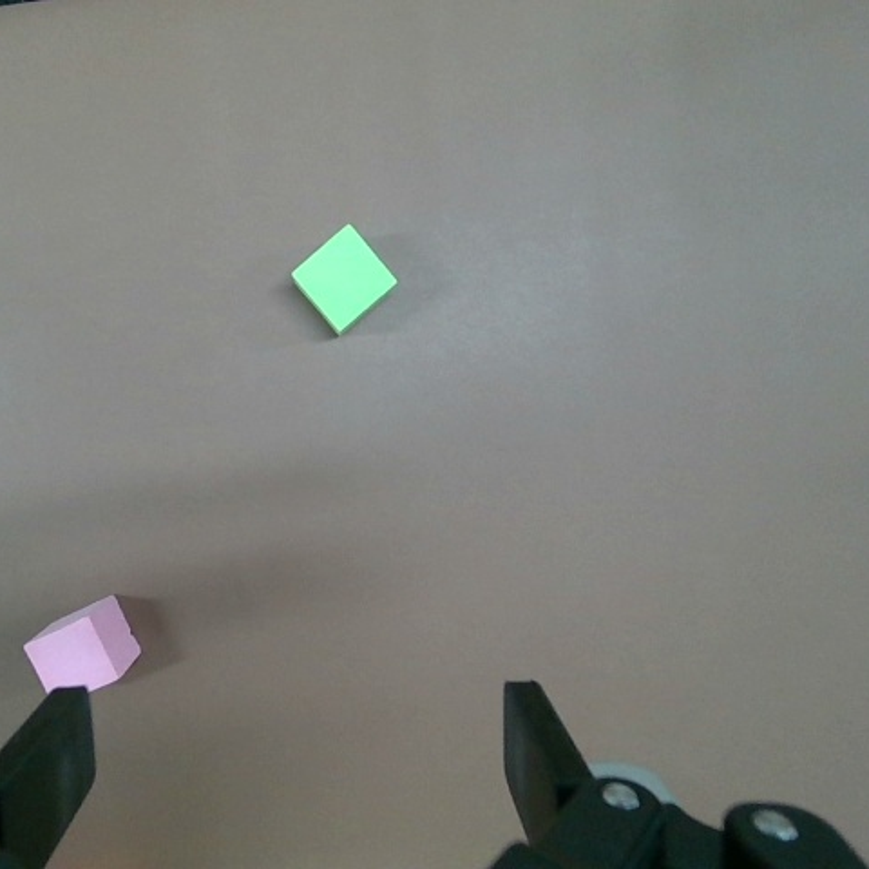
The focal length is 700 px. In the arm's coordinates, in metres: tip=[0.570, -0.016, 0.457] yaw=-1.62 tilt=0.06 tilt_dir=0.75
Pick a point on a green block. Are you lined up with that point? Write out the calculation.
Green block: at (344, 279)
Where the gripper would land: (351, 465)
Error right in the image ≈ -0.002 m
Error up in the image ≈ 0.154 m
Image right, in the arm's axes = (cos(yaw), sin(yaw)) = (cos(-1.62), sin(-1.62)) = (-0.049, -0.999)
Image up, in the arm's axes = (-sin(yaw), cos(yaw)) = (0.999, -0.049)
Move = error right × image right + error up × image up = -0.002 × (-0.049, -0.999) + 0.154 × (0.999, -0.049) = (0.154, -0.006) m
Goal = tip + move = (0.570, -0.016) + (0.154, -0.006) = (0.724, -0.022) m
Distance to move = √(0.154² + (-0.006)²) = 0.154 m
Lined up (within 0.02 m)? 0.154 ≥ 0.02, so no
